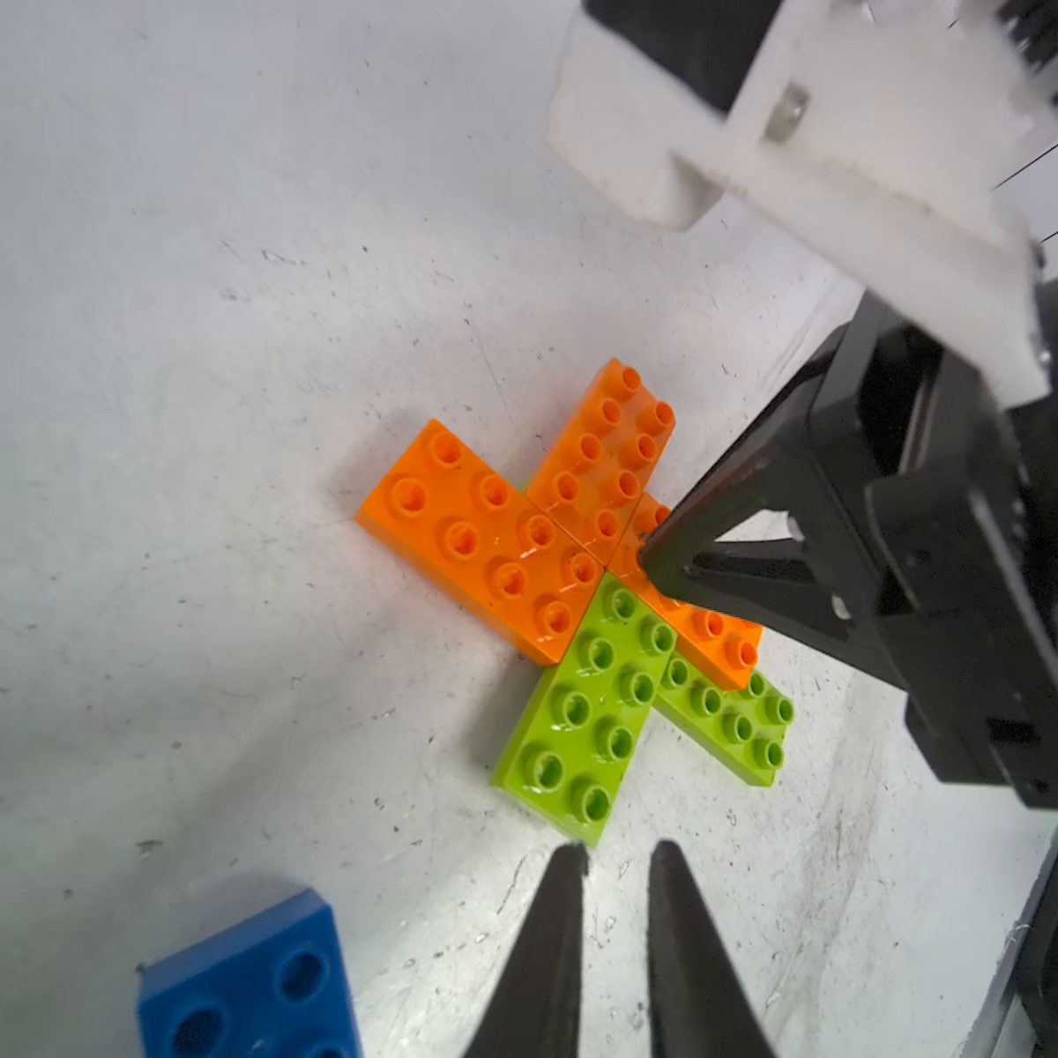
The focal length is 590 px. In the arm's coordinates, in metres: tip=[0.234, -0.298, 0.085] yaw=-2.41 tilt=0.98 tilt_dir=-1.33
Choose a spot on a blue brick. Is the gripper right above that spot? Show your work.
Blue brick: at (256, 994)
Spot straight below the gripper: (427, 829)
Gap right in the picture ≈ -0.037 m
Gap up in the picture ≈ -0.022 m
Picture right, in the arm's axes = (cos(yaw), sin(yaw)) = (cos(-2.41), sin(-2.41)) = (-0.744, -0.668)
Picture up, in the arm's axes = (-sin(yaw), cos(yaw)) = (0.668, -0.744)
Move = gap right × picture right + gap up × picture up = -0.037 × (-0.744, -0.668) + (-0.022) × (0.668, -0.744) = (0.013, 0.041) m
Goal = tip + move = (0.234, -0.298) + (0.013, 0.041) = (0.247, -0.257) m
Length of the move = √(0.013² + 0.041²) = 0.043 m
Lined up (within 0.02 m)? 0.043 ≥ 0.02, so no
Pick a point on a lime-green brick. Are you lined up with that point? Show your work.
Lime-green brick: at (567, 755)
Spot straight below the gripper: (427, 829)
Gap right in the picture ≈ 0.027 m
Gap up in the picture ≈ 0.016 m
Picture right, in the arm's axes = (cos(yaw), sin(yaw)) = (cos(-2.41), sin(-2.41)) = (-0.744, -0.668)
Picture up, in the arm's axes = (-sin(yaw), cos(yaw)) = (0.668, -0.744)
Move = gap right × picture right + gap up × picture up = 0.027 × (-0.744, -0.668) + 0.016 × (0.668, -0.744) = (-0.009, -0.030) m
Goal = tip + move = (0.234, -0.298) + (-0.009, -0.030) = (0.225, -0.328) m
Length of the move = √((-0.009)² + (-0.030)²) = 0.031 m
Lined up (within 0.02 m)? 0.031 ≥ 0.02, so no
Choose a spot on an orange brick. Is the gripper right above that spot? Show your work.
Orange brick: at (443, 509)
Spot straight below the gripper: (427, 829)
Gap right in the picture ≈ -0.011 m, after correcting for the viewing angle (in raw pixels, the point is right of the landing spot)
Gap up in the picture ≈ 0.070 m
Picture right, in the arm's axes = (cos(yaw), sin(yaw)) = (cos(-2.41), sin(-2.41)) = (-0.744, -0.668)
Picture up, in the arm's axes = (-sin(yaw), cos(yaw)) = (0.668, -0.744)
Move = gap right × picture right + gap up × picture up = -0.011 × (-0.744, -0.668) + 0.070 × (0.668, -0.744) = (0.055, -0.045) m
Goal = tip + move = (0.234, -0.298) + (0.055, -0.045) = (0.289, -0.343) m
Length of the move = √(0.055² + (-0.045)²) = 0.071 m
Lined up (within 0.02 m)? 0.071 ≥ 0.02, so no
